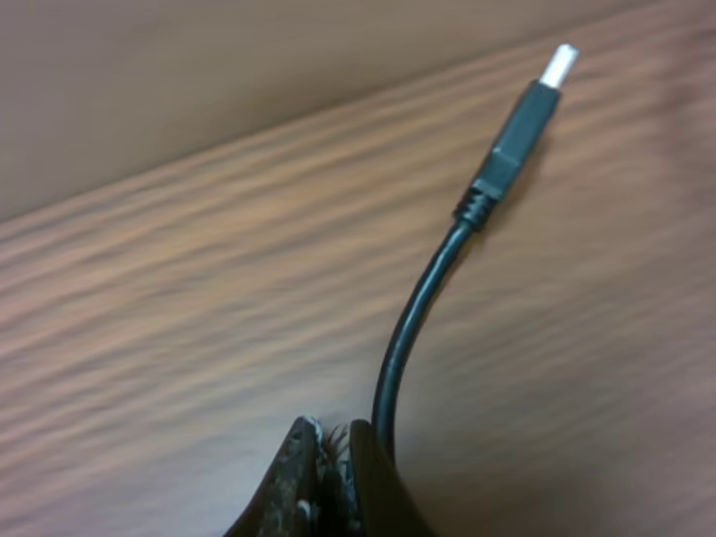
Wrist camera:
| the surface at (482, 38) distance from lens | 16.0cm |
| Euclidean the surface at (482, 38)–the surface at (669, 161) | 6.9cm |
| Euclidean the surface at (79, 422)–the surface at (589, 415) | 11.0cm |
| the surface at (79, 422) camera depth | 10.6cm |
